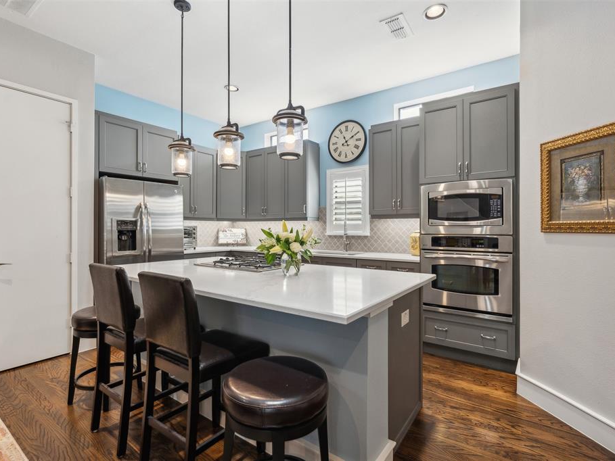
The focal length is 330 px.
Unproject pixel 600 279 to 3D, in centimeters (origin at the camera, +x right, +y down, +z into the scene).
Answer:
(177, 30, 199)

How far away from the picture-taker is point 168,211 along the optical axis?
4.07 metres

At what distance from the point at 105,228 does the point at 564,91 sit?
165 inches

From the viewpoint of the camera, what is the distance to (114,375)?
9.28 ft

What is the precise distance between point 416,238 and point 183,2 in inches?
127

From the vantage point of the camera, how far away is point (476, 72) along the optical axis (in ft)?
12.3

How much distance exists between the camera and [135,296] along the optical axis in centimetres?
268

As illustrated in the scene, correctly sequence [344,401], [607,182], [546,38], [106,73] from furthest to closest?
1. [106,73]
2. [546,38]
3. [607,182]
4. [344,401]

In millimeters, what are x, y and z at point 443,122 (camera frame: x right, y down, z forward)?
(1382, -1103, 3329)

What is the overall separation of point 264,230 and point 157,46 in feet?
8.49

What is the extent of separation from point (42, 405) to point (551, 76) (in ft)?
14.1

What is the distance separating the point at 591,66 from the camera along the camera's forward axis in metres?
2.02

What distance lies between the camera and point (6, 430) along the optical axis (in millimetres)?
2027

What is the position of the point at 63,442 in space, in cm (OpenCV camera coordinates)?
(-145, 126, 193)

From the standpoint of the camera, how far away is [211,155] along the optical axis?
523 centimetres

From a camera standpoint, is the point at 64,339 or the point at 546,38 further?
the point at 64,339

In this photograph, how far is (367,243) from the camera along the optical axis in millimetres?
4506

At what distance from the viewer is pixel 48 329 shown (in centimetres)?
318

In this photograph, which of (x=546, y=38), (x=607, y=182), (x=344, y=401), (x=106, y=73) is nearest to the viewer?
(x=344, y=401)

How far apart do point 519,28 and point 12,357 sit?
208 inches

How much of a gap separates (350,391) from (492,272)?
2.13 meters

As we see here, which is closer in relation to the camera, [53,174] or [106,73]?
[53,174]

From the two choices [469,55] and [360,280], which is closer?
[360,280]
